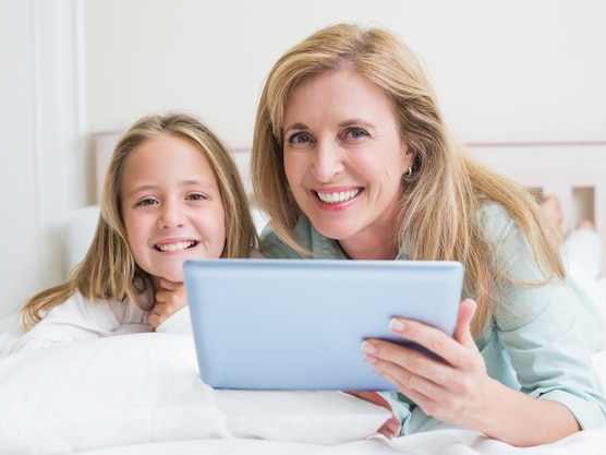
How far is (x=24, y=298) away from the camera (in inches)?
96.5

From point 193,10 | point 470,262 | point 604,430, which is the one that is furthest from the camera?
point 193,10

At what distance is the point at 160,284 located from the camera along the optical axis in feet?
4.68

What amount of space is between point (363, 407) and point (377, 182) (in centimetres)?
37

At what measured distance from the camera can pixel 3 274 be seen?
8.04 feet

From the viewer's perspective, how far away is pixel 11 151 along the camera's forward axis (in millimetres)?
2429

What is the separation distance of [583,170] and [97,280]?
1577mm

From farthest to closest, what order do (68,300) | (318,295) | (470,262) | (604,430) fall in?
(68,300) → (470,262) → (604,430) → (318,295)

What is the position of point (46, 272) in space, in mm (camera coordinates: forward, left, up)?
(2444, 795, -138)

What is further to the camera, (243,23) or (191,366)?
(243,23)

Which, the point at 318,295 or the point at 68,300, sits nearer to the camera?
the point at 318,295

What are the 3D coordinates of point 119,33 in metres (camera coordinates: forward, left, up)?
(2.46, 0.57, 0.60)

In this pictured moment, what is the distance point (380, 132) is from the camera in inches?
46.2

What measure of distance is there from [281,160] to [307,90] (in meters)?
0.18

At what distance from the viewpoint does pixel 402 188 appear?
1.28 metres

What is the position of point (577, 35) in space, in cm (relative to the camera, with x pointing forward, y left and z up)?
(246, -85, 60)

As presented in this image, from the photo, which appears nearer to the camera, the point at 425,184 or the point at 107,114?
the point at 425,184

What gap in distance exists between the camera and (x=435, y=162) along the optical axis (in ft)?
3.98

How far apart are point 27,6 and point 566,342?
77.4 inches

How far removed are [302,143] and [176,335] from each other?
349mm

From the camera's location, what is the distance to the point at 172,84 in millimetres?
2458

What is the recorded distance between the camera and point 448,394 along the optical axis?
2.80 ft

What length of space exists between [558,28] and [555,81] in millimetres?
162
